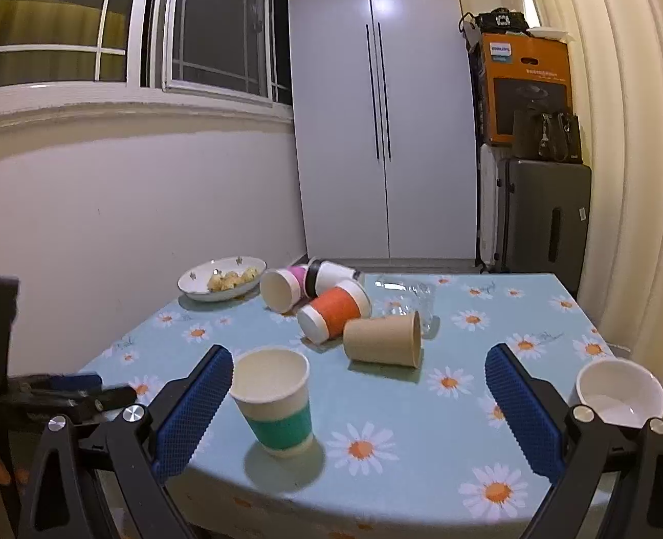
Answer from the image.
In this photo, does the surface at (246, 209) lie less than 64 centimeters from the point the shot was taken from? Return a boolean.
False
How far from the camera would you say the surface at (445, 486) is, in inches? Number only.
8.0
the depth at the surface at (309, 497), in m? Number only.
0.214
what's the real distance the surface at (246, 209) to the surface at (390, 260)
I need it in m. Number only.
0.868
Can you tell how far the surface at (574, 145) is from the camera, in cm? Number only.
88.7
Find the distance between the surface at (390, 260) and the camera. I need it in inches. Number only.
70.5
